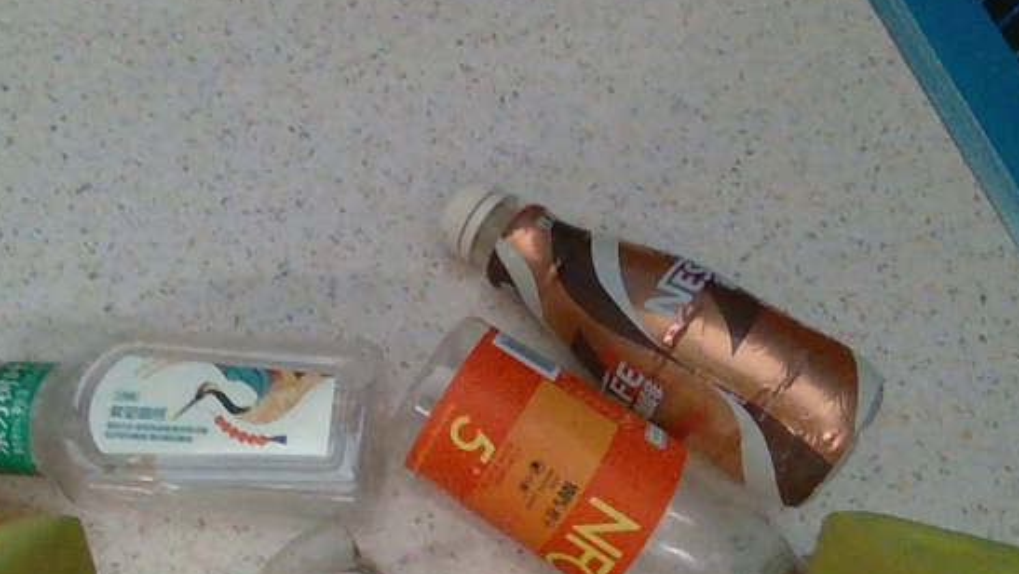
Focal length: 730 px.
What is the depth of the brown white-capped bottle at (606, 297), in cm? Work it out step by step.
Actual span ≈ 16.2 cm
Edges: (451, 200), (851, 450)
Apparent span = √((851 - 451)² + (450 - 200)²) = 472 px
Distance = focal length × actual span / apparent span = 730 × 16.2 / 472 = 25.1 cm
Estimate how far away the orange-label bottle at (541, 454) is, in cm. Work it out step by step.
Actual span ≈ 7.4 cm
Edges: (446, 391), (654, 529)
Apparent span = √((654 - 446)² + (529 - 391)²) = 250 px
Distance = focal length × actual span / apparent span = 730 × 7.4 / 250 = 21.6 cm
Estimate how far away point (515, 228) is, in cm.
27.8
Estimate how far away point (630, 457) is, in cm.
22.4
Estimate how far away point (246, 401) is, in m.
0.228
